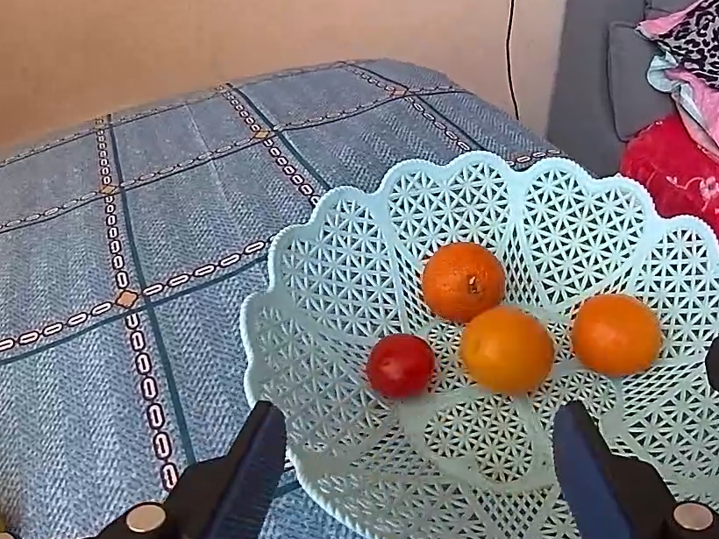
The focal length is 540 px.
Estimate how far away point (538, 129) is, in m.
1.620
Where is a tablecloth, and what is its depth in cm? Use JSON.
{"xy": [69, 244], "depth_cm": 29.5}
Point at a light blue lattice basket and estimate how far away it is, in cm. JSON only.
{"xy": [685, 265], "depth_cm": 24.1}
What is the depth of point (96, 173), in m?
0.362
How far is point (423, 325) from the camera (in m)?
0.262
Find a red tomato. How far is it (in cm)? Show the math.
Pixel: (400, 365)
Opposite edges: (365, 366), (436, 366)
Apparent size = 436 - 365 = 71 px
True size ≈ 2.9 cm
Distance = focal length * true size / apparent size = 540 * 2.9 / 71 = 22.1 cm
